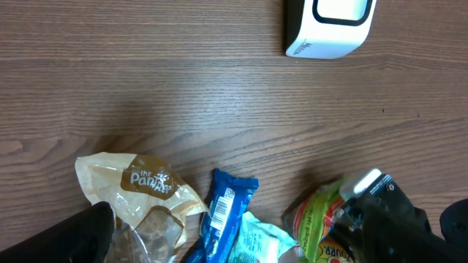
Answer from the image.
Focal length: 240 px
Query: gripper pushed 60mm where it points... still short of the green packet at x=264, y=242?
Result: yes
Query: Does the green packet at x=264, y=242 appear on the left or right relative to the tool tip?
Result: For the green packet at x=264, y=242, it's right.
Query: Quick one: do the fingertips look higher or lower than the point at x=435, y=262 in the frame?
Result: In the frame, the fingertips appear higher than the point at x=435, y=262.
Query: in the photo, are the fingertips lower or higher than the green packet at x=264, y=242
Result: The fingertips are higher in the photo.
